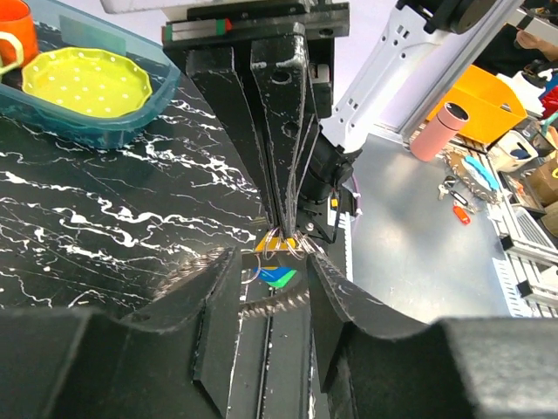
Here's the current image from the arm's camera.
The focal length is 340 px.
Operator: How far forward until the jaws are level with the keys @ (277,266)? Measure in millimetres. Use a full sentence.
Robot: Projected onto the approach axis, the distance from the fingertips to the keys @ (277,266) comes to 33 mm.
